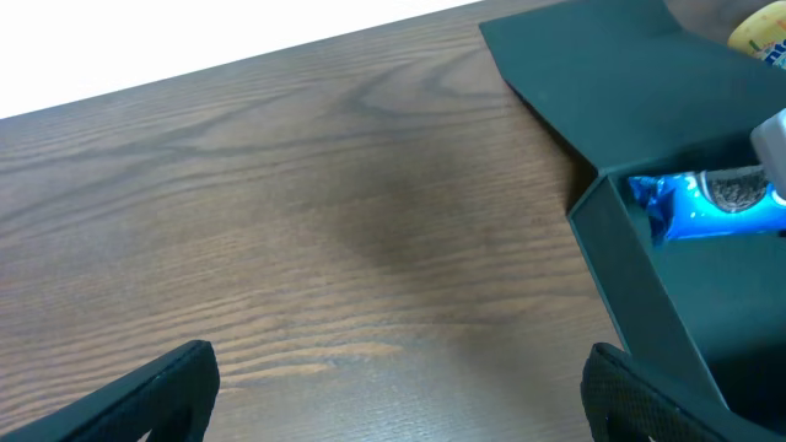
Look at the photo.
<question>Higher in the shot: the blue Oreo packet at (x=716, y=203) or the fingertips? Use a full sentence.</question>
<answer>In the shot, the blue Oreo packet at (x=716, y=203) appears higher than the fingertips.</answer>
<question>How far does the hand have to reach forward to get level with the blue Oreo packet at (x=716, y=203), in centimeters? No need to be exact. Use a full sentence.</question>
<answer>The along-axis distance from the fingertips to the blue Oreo packet at (x=716, y=203) works out to 16 cm.</answer>
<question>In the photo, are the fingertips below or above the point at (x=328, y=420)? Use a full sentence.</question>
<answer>In the photo, the fingertips are above the point at (x=328, y=420).</answer>
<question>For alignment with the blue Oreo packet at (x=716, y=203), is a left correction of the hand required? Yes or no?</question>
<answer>No.</answer>
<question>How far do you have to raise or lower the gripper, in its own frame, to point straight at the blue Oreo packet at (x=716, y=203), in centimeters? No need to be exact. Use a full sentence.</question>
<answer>The up/down move of the end effector in its own frame that lines it up with the blue Oreo packet at (x=716, y=203) is 3 cm down.</answer>
